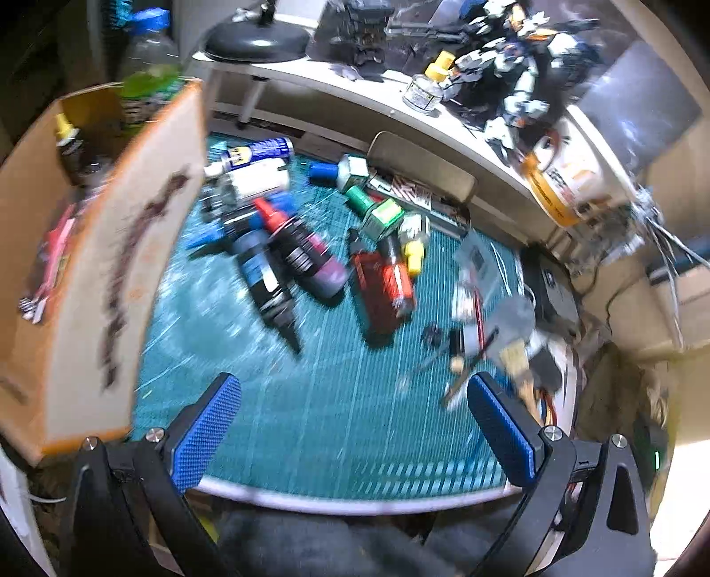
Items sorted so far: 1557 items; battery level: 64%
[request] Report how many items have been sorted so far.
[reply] 1557 items
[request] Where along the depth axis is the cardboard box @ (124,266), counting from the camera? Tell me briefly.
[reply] Estimated at 6.5 inches.
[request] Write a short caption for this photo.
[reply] A robot gripper hovers over a cluttered workbench with small bottles and tools on a green cutting mat.
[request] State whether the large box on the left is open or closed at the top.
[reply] The box is open at the top.
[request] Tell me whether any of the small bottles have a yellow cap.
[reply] Yes, some do.
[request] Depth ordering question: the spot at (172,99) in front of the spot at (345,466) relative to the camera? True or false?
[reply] true
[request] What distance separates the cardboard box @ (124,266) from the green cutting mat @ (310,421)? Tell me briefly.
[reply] Roughly 9.2 inches in a straight line.
